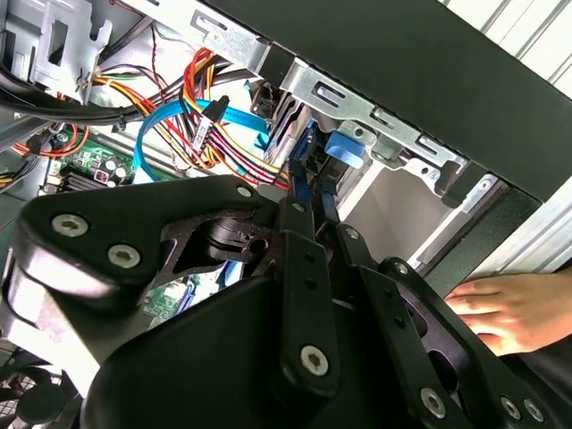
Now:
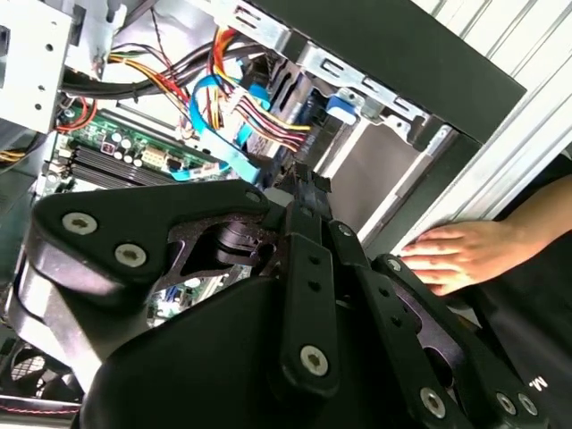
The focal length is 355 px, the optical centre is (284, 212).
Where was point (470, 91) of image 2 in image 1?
[527, 130]
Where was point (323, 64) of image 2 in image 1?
[317, 90]
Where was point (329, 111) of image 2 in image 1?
[329, 150]
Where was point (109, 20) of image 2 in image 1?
[93, 37]
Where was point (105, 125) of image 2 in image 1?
[99, 151]
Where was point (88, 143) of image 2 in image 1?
[81, 170]
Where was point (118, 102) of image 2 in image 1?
[114, 127]
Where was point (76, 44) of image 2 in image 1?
[58, 63]
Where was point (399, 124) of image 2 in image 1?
[424, 170]
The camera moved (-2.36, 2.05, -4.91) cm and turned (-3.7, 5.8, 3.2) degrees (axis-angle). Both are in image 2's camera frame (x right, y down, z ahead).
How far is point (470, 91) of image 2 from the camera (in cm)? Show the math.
Same point in image 1: (527, 130)
Lens distortion: small
Without the rotation = (527, 130) rotated by (3.7, -5.8, -3.2) degrees = (476, 99)
Shift in y = 99 − 91 = 8 px, too small to triangulate
Depth by eye ≈ 19.1 cm
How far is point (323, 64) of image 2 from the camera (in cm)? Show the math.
Same point in image 1: (317, 90)
Lens distortion: small
Without the rotation = (317, 90) rotated by (3.7, -5.8, -3.2) degrees = (274, 64)
Shift in x = 274 − 323 = -49 px
Pixels from centre = 274 − 284 = -10 px
Depth = (focal length × move right − pixels from centre × move ahead) ÷ shift = (355 × (-2.36) − (-10) × (-4.91)) ÷ (-49) = (-837.8 − 49.1) ÷ (-49) = -886.9 ÷ (-49) = 18.1 cm
